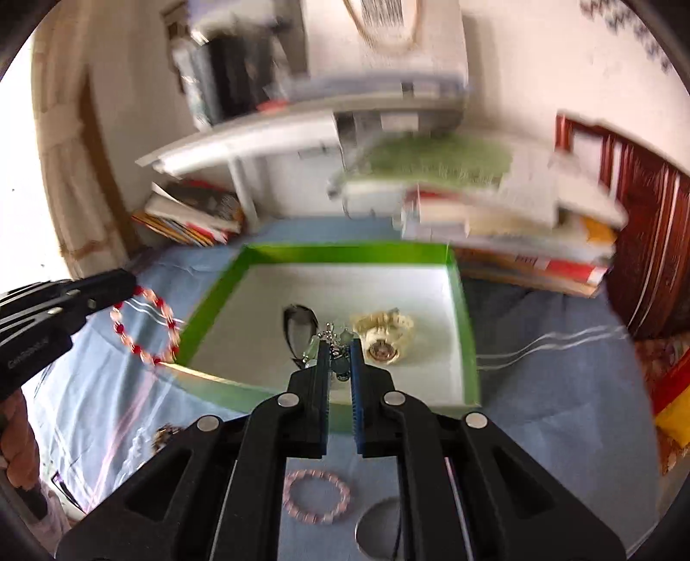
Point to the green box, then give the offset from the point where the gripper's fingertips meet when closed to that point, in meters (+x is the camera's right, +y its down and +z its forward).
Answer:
[466, 328], offset (0.102, 0.003, 0.071)

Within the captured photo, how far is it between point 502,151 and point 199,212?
0.560 metres

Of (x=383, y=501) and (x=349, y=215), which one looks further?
(x=349, y=215)

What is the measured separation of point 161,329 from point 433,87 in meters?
0.489

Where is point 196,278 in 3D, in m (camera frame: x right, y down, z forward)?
(-0.270, -0.004, 0.442)

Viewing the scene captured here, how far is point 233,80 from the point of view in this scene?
25.9 centimetres

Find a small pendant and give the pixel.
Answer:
(330, 341)

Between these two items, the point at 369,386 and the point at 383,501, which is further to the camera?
the point at 383,501

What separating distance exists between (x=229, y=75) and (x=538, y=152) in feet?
1.447

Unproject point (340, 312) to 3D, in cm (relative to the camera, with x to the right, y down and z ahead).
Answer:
(-0.2, 3.9, 32.1)

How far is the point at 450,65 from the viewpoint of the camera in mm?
264

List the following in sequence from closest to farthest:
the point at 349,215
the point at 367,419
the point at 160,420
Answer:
the point at 367,419, the point at 160,420, the point at 349,215

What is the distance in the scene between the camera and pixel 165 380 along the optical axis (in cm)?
27.1

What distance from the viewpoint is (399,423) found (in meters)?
0.068

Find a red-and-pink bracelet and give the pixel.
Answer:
(147, 328)

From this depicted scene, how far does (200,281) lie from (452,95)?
0.472 metres

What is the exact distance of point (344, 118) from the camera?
21.3 cm

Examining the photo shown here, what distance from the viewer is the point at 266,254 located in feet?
1.165

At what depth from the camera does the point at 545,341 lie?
0.231 m

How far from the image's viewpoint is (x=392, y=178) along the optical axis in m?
0.265
